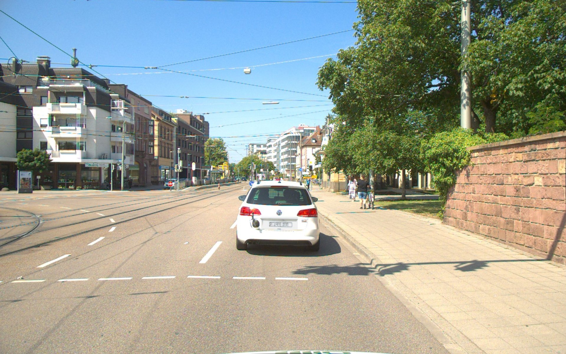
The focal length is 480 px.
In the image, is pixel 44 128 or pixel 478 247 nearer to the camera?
pixel 478 247

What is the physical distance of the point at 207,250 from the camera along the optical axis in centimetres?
997

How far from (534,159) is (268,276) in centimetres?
541

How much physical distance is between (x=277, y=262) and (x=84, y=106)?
5771 cm

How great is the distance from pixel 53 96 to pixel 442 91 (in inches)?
2164

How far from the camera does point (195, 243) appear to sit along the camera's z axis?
11.1 metres

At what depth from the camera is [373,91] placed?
1986 cm

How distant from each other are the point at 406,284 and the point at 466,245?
3481 millimetres

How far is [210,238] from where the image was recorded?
1191 centimetres

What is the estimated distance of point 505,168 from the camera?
10030 millimetres

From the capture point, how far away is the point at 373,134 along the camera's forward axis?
1168 inches

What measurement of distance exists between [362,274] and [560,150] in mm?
3953

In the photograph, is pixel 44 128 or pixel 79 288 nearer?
pixel 79 288

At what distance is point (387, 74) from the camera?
16.5 metres

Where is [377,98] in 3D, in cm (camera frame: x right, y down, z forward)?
(377, -302, 1986)

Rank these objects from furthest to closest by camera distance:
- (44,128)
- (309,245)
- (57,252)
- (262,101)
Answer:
(44,128) → (262,101) → (57,252) → (309,245)

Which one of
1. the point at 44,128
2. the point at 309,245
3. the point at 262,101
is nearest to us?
the point at 309,245

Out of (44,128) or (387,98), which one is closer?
(387,98)

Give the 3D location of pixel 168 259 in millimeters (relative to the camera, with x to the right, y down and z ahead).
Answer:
(-2194, 1493, 8755)

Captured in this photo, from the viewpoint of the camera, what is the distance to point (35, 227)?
15.7 meters

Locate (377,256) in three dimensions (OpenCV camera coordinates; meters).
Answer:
(1.68, 1.47, 8.92)

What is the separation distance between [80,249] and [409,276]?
711 centimetres

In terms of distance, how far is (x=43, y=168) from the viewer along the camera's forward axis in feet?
182
